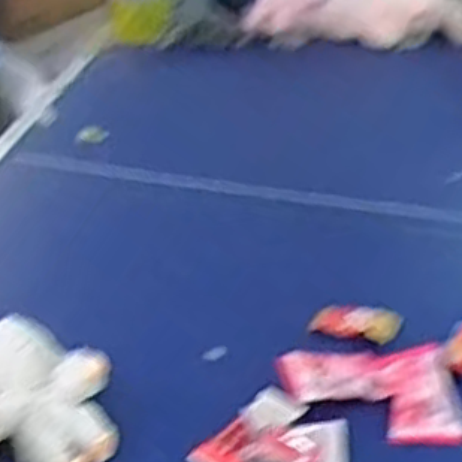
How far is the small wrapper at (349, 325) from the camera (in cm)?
77.6
